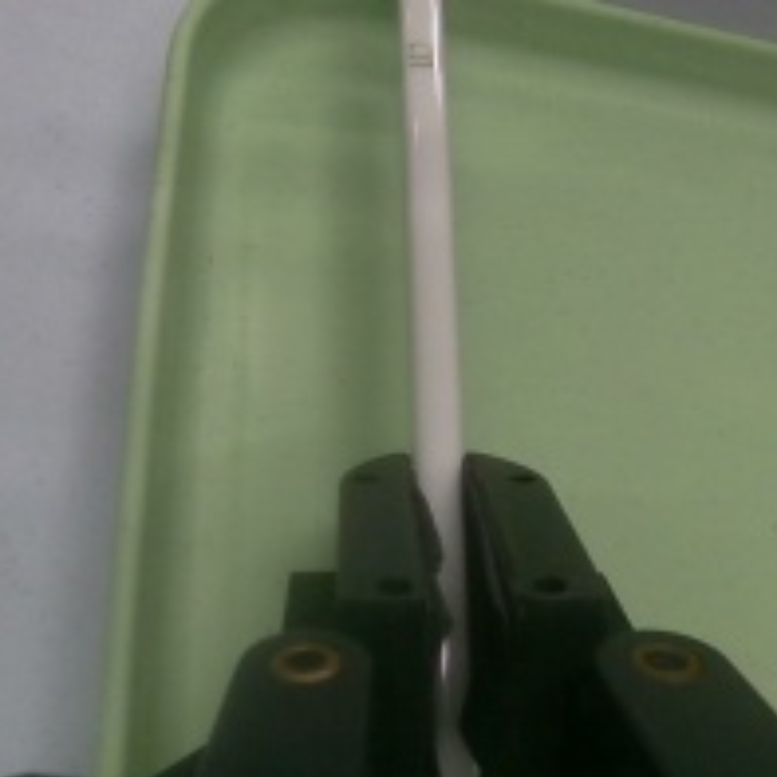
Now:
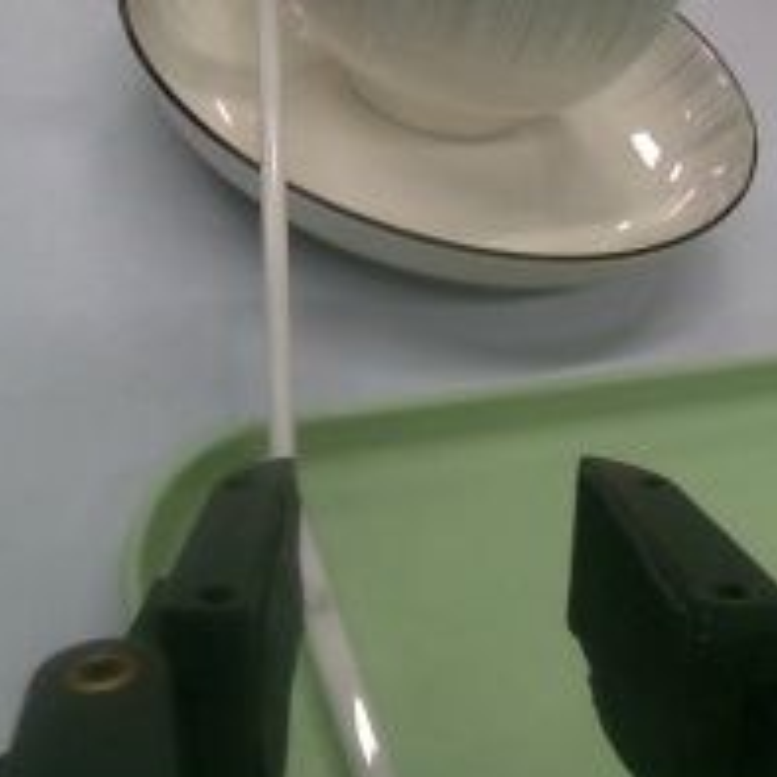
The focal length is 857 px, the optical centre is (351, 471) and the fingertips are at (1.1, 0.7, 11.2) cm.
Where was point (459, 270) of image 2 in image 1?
out of view
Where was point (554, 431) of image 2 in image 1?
[717, 99]
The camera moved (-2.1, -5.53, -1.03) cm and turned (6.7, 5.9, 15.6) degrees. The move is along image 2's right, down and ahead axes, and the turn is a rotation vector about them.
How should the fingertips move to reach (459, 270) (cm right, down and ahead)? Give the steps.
Match in image 1: out of view, so can't triangulate
Depth ≈ 19.4 cm
Right of the camera = (x − centre x) × depth / focal length = (459 − 351) × 19.4 / 857 = 2.4 cm
Down from the camera = (y − centre y) × depth / focal length = (270 − 471) × 19.4 / 857 = -4.6 cm
Offset = (right, down, depth) − fingertips = (2.4, -4.6, 19.4) − (1.1, 0.7, 11.2) = (1.3, -5.3, 8.2) cm
Would the fingertips close on that exact spot? no
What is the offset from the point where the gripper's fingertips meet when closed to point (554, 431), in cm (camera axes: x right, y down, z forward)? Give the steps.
Match in image 1: (717, 99)
Lens distortion: small
With the camera's turn undone = (717, 99) rotated by (-6.7, -5.9, -15.6) degrees = (513, 156)
Shift in y = 156 − 431 = -275 px
Pixels from centre = 156 − 471 = -315 px
Depth = (focal length × move down − pixels from centre × move ahead) / shift = (857 × (-5.53) − (-315) × (-1.03)) / (-275) = (-4739.21 − 324.45) / (-275) = -5063.66 / (-275) = 18.4 cm
Right of the camera = (x − centre x) × depth / focal length = (554 − 351) × 18.4 / 857 = 4.4 cm
Down from the camera = (y − centre y) × depth / focal length = (431 − 471) × 18.4 / 857 = -0.9 cm
Offset = (right, down, depth) − fingertips = (4.4, -0.9, 18.4) − (1.1, 0.7, 11.2) = (3.3, -1.6, 7.2) cm
Would the fingertips close on that exact spot? no
